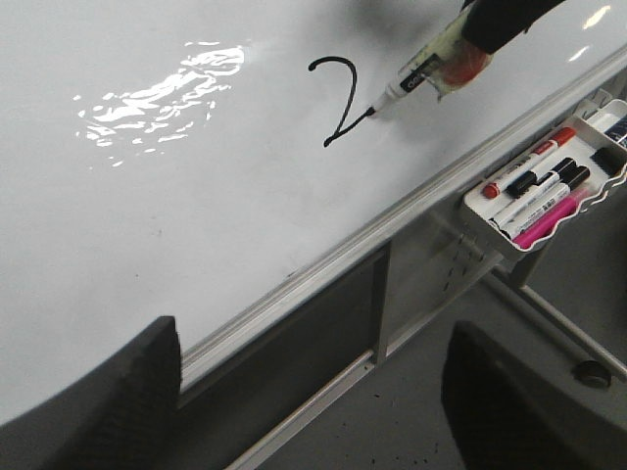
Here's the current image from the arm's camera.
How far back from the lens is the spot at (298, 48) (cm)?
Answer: 28.0 cm.
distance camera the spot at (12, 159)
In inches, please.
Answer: 8.8 in.
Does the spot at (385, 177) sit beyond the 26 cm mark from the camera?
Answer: Yes.
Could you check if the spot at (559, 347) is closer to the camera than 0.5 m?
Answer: No.
